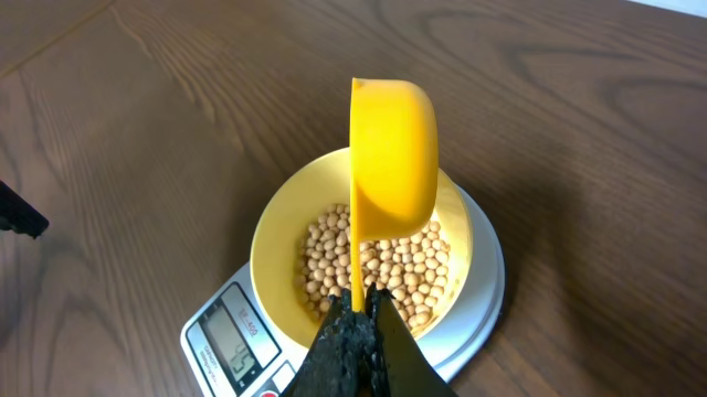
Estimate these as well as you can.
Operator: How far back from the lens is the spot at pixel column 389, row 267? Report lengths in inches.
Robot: about 8.2 in
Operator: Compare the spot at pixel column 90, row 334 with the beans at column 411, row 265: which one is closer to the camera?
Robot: the beans at column 411, row 265
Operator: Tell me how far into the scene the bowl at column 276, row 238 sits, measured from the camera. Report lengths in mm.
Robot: about 214 mm
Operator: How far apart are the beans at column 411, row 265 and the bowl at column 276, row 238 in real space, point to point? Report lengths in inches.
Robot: about 3.2 in
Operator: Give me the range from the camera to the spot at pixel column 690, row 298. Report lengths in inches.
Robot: about 7.9 in
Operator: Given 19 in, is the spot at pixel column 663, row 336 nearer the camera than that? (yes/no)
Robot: yes
